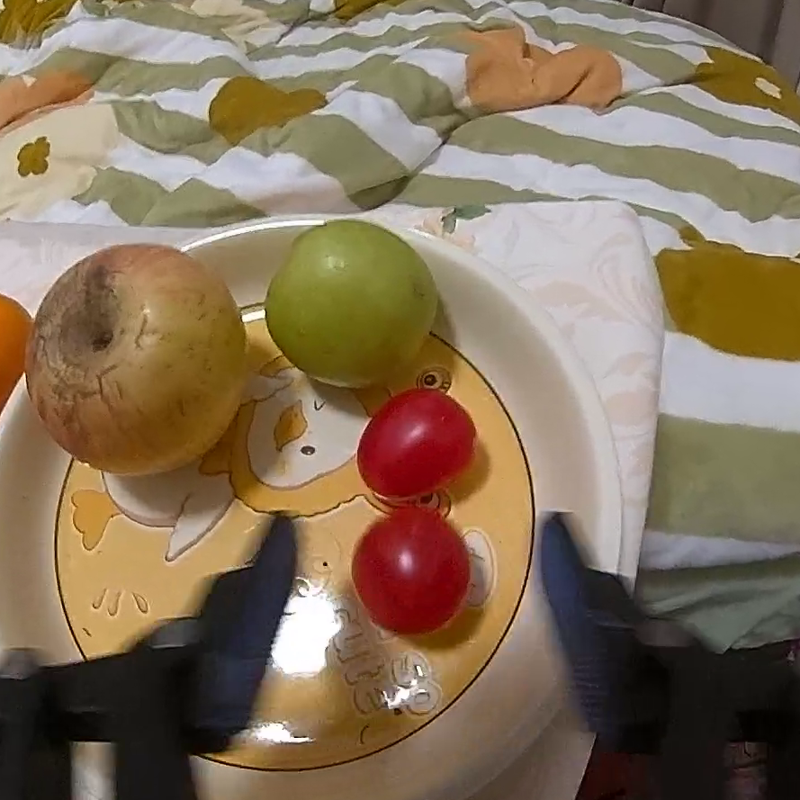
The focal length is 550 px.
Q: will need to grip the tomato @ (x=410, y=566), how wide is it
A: 2.9 cm
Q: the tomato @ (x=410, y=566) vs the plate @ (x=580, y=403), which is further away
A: the plate
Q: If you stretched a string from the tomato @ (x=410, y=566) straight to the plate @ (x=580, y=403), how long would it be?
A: 6.5 cm
